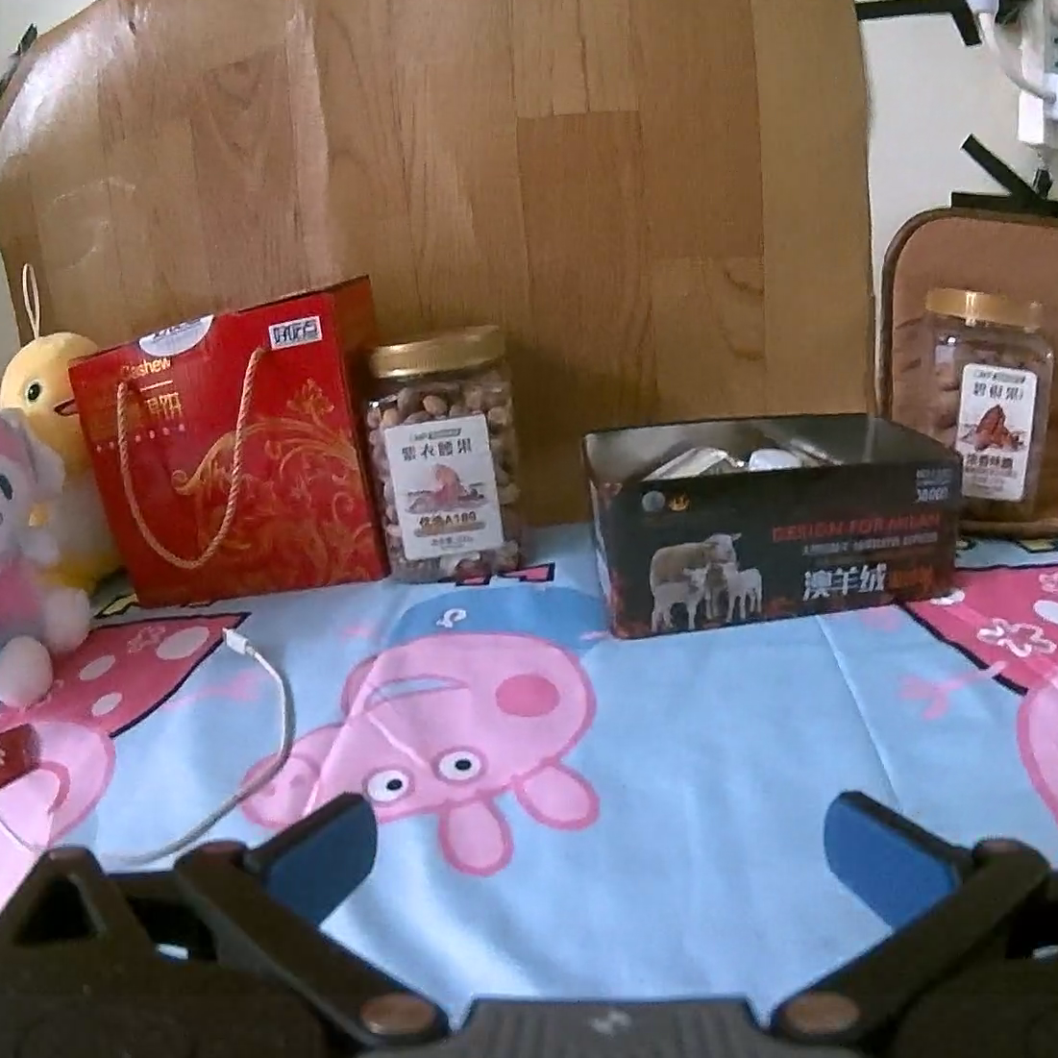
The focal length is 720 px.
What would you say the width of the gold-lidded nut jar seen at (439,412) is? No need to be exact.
9 centimetres
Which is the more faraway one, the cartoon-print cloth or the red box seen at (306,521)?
the red box
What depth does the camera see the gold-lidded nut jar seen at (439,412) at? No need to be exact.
40 centimetres
